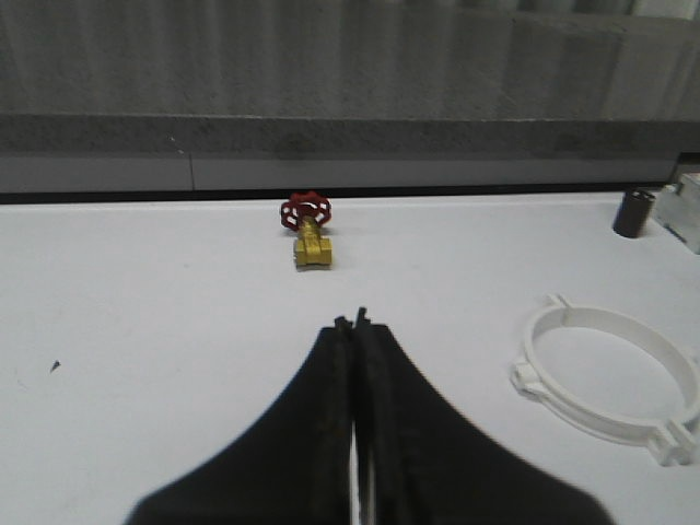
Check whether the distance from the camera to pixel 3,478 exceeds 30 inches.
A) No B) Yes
A)
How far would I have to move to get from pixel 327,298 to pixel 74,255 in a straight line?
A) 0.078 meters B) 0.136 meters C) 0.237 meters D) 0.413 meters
C)
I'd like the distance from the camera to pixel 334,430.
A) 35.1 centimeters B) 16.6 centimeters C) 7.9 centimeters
C)
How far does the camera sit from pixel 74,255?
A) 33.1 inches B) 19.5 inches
B)
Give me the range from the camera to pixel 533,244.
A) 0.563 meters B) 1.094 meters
A)
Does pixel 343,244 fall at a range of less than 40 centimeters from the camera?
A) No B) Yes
A)
